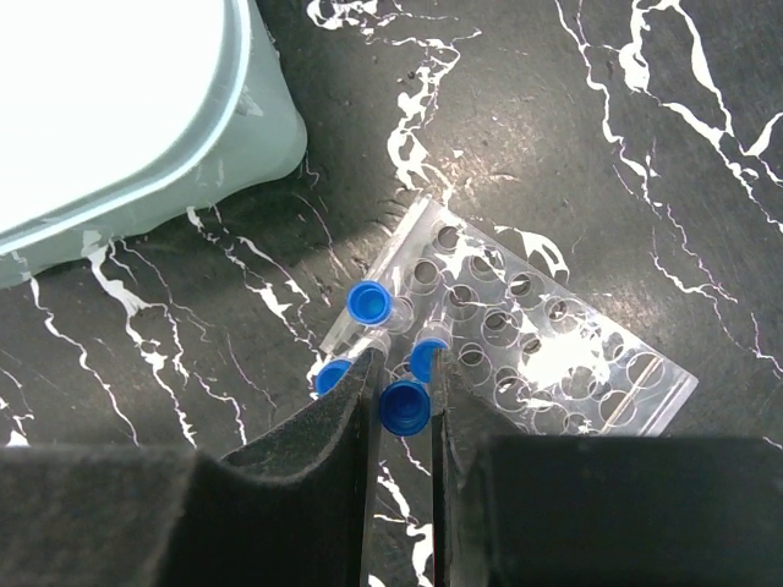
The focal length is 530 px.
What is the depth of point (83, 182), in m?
0.099
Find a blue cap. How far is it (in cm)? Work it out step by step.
Location: (405, 398)
Edge pixels: (404, 380), (404, 435)
Apparent span = 435 − 380 = 55 px
True span ≈ 1.4 cm
Depth = focal length × true span / apparent span = 530 × 1.4 / 55 = 13.5 cm
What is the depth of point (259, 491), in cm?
4.4
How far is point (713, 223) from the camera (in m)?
0.235
